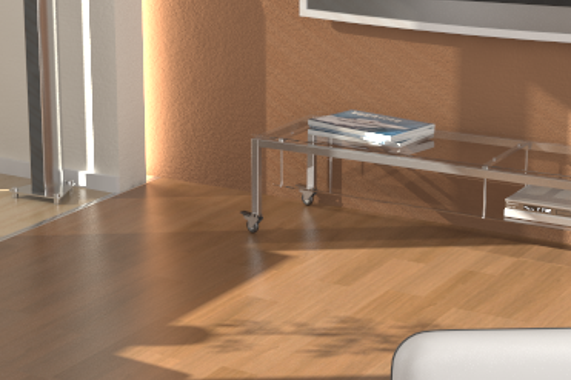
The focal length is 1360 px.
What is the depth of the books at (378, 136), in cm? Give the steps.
Opposite edges: (309, 135), (433, 134)
Physical span ≈ 39.9 cm
Span in pixels = √((433 - 309)² + (135 - 134)²) = 124 px
Depth = focal length · physical span / span in pixels = 1360 · 39.9 / 124 = 437.6 cm
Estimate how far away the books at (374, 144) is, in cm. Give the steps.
Opposite edges: (307, 136), (431, 140)
Physical span ≈ 39.7 cm
Span in pixels = √((431 - 307)² + (140 - 136)²) = 124 px
Depth = focal length · physical span / span in pixels = 1360 · 39.7 / 124 = 435.4 cm
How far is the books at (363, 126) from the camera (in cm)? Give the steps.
Opposite edges: (311, 118), (425, 137)
Physical span ≈ 37.0 cm
Span in pixels = √((425 - 311)² + (137 - 118)²) = 116 px
Depth = focal length · physical span / span in pixels = 1360 · 37.0 / 116 = 433.8 cm
